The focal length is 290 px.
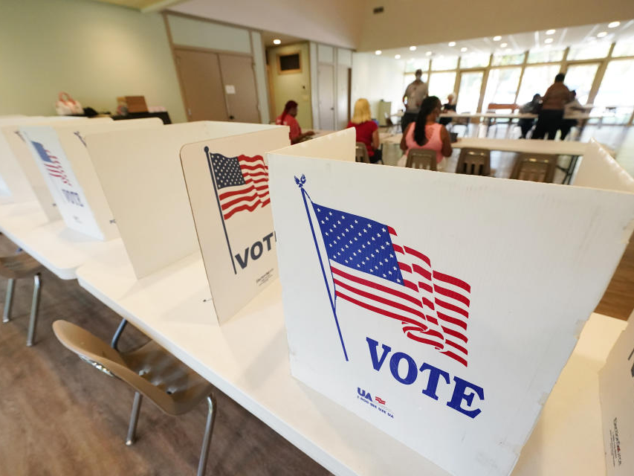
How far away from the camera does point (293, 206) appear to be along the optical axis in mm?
513

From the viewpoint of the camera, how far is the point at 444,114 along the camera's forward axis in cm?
648

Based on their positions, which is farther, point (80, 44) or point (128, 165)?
point (80, 44)

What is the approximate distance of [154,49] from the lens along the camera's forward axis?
4.41 metres

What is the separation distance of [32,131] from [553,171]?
348 centimetres

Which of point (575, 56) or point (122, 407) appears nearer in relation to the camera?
point (122, 407)

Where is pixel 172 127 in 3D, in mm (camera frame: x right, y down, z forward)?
(-577, -443, 1153)

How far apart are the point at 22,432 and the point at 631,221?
7.26 feet

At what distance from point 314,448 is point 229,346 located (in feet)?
1.17

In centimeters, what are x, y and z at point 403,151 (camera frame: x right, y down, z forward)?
(92, -92, 305)

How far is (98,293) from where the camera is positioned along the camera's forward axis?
109 centimetres

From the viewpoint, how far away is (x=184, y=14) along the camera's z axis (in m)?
4.59

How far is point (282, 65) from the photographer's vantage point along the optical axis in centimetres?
770

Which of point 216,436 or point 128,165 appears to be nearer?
point 128,165

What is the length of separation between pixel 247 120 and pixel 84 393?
5515 mm

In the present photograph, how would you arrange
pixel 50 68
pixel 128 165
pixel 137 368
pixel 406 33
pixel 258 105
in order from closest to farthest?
pixel 128 165 → pixel 137 368 → pixel 50 68 → pixel 258 105 → pixel 406 33

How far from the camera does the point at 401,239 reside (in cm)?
42

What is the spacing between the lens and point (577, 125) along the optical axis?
742cm

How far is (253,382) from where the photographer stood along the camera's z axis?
72 cm

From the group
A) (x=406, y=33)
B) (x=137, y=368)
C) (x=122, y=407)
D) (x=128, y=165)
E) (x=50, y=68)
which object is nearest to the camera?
(x=128, y=165)

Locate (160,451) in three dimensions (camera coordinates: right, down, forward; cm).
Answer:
(-69, 95, 128)

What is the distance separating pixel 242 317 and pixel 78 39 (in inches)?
193

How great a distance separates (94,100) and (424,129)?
4.38 meters
